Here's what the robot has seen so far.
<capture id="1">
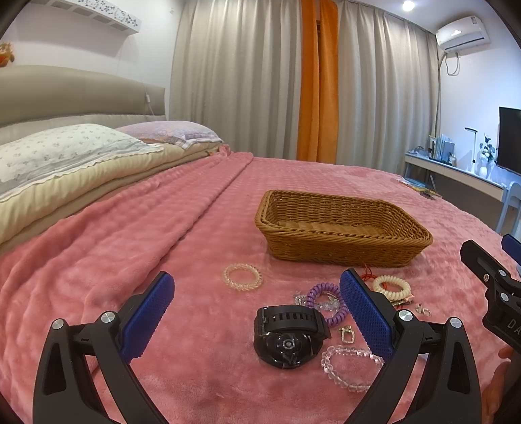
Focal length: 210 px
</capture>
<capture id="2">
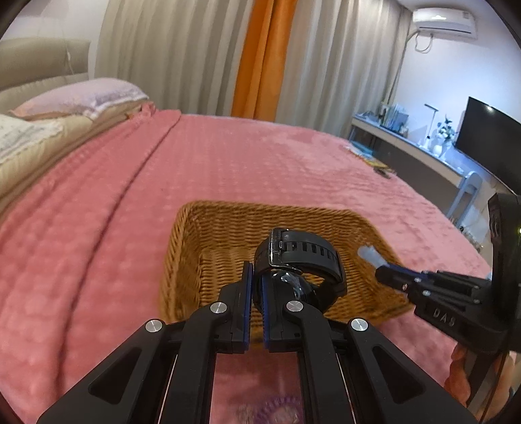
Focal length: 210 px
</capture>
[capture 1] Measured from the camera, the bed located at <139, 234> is 30.4cm away.
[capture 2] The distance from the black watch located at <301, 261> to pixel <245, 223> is 18.9cm.
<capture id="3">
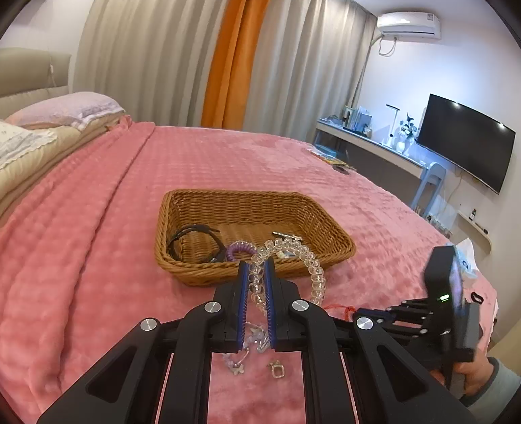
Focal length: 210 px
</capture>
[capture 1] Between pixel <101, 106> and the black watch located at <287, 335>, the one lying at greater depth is pixel <101, 106>.
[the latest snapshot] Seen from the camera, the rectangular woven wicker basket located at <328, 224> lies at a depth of 35.9cm.
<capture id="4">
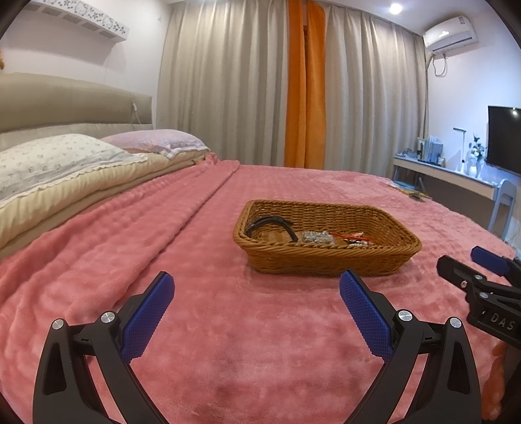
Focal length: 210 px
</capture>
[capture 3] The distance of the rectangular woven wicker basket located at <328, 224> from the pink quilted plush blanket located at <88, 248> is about 40.7cm.
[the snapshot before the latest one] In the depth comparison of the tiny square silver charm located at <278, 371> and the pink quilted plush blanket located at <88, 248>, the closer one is the tiny square silver charm.
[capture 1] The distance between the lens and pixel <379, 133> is 183.5cm.
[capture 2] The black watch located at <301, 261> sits 9.8cm from the camera.
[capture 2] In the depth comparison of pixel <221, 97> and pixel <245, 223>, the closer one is pixel <245, 223>.
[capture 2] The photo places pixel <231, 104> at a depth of 164.4cm.
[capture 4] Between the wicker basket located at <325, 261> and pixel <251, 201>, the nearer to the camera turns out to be the wicker basket located at <325, 261>.
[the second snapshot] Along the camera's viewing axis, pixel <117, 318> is 16.0cm out.
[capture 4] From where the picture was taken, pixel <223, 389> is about 11.8cm away.
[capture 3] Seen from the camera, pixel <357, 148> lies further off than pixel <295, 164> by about 122.4cm.
